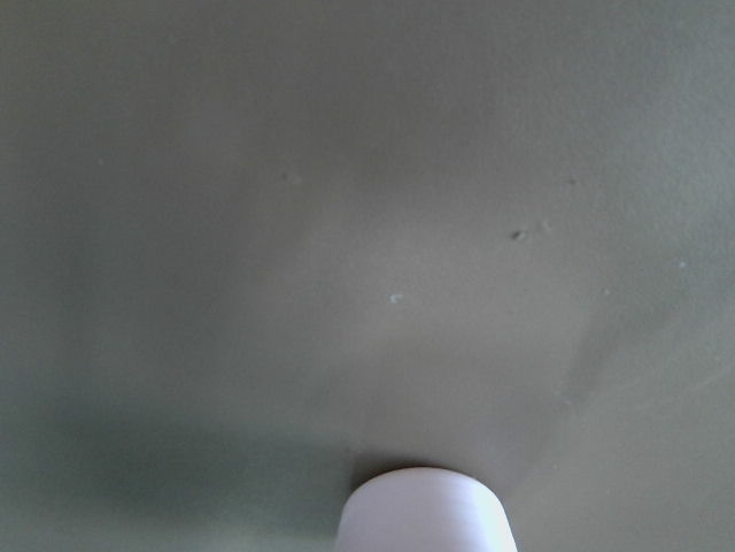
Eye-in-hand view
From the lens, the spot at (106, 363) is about 0.156 m away.
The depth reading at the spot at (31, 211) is 0.126 m.
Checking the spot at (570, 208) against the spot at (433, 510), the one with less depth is the spot at (570, 208).
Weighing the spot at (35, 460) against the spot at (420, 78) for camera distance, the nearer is the spot at (420, 78).
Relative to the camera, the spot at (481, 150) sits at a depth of 0.113 m.
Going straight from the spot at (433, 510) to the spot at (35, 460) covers 0.140 m.
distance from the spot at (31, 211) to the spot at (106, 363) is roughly 0.052 m
